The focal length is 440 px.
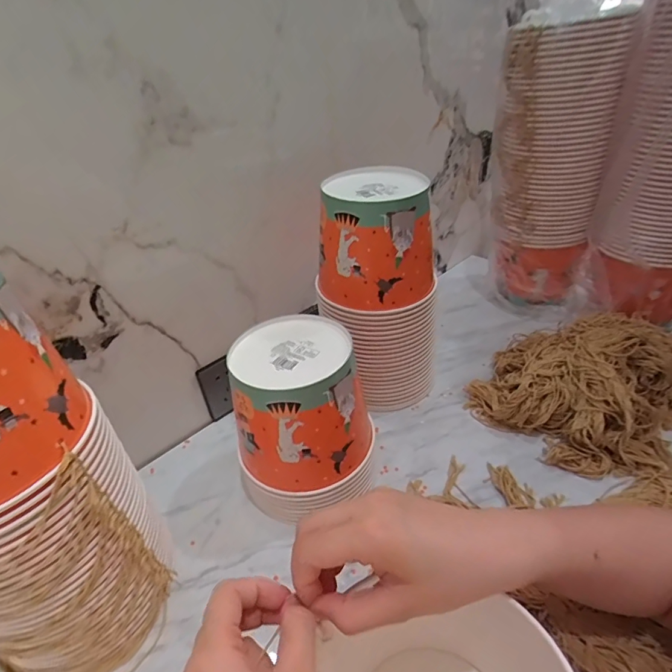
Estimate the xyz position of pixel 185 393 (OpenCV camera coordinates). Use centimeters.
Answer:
(-20.7, 7.9, 60.4)

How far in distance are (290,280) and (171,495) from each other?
0.362 meters

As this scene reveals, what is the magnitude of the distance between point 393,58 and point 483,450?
23.95 inches

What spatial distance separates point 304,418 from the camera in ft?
1.386

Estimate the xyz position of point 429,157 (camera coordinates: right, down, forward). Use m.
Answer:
(0.173, -0.332, 0.816)

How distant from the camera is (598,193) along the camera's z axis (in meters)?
0.669

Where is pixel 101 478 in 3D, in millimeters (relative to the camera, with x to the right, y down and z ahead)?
(-190, 116, 356)

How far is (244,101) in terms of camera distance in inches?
21.80

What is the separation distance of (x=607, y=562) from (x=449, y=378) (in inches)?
14.96

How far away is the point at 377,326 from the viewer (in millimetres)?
553

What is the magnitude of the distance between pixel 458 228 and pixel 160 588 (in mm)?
824

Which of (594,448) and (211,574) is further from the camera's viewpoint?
(594,448)

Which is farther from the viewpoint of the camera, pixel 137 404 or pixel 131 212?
pixel 137 404

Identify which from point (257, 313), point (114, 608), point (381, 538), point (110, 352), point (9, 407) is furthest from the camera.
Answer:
point (257, 313)

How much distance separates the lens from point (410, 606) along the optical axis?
0.260 metres

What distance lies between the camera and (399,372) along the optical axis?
608 mm

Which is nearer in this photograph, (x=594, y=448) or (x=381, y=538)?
(x=381, y=538)

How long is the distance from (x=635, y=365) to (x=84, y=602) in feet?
2.145

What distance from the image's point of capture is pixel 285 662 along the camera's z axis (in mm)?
239

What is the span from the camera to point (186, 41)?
562mm

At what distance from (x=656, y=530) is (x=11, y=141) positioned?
0.633 metres

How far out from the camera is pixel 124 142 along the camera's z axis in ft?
1.460

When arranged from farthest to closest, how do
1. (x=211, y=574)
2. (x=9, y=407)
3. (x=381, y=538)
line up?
(x=211, y=574), (x=9, y=407), (x=381, y=538)
